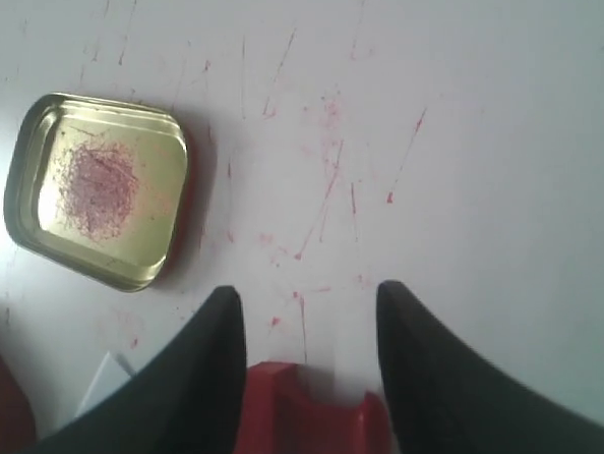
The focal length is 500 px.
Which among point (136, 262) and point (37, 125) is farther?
point (37, 125)

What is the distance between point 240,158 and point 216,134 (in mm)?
18

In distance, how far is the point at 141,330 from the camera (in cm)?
22.9

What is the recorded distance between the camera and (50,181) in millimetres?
271

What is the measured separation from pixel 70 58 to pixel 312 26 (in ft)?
0.51

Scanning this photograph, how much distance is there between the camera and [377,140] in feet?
0.61

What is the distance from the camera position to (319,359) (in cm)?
18.7

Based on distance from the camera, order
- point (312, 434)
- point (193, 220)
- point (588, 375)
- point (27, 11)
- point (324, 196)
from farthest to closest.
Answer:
point (27, 11), point (193, 220), point (324, 196), point (312, 434), point (588, 375)

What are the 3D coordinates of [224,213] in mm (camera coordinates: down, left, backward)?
(-6, 34, -215)

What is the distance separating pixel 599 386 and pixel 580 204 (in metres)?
0.05

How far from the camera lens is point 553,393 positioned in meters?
0.15

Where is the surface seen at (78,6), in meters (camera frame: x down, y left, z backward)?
(-0.125, 0.127, -0.281)

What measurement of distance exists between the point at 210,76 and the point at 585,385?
186 millimetres

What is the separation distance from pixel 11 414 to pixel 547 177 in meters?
0.26

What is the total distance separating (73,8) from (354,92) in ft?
0.62

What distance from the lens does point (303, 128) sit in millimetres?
202

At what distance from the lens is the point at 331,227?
0.19 m

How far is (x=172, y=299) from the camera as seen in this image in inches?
8.76

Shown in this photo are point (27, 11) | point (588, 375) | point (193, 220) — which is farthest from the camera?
point (27, 11)

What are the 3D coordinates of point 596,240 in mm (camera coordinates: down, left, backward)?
(4, -86, -149)

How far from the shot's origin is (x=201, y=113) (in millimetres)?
229

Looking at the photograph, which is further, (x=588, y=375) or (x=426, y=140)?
(x=426, y=140)
